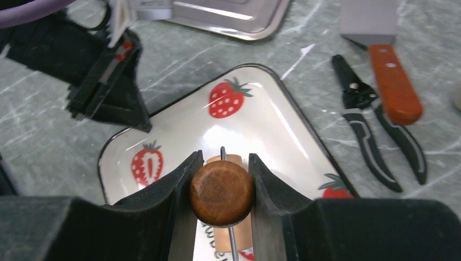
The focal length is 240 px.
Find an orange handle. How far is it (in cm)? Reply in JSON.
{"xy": [402, 106], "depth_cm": 18.6}
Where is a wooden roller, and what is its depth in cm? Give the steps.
Location: (223, 184)
Opposite edges: (191, 203), (253, 203)
Size in pixels = 253 - 191 = 62 px
True size ≈ 2.6 cm
Depth = focal length * true size / size in pixels = 240 * 2.6 / 62 = 10.1 cm
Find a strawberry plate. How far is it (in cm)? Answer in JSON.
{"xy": [239, 113], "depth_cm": 30.9}
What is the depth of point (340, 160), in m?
0.272
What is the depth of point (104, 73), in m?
0.225
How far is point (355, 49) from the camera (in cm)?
30.8
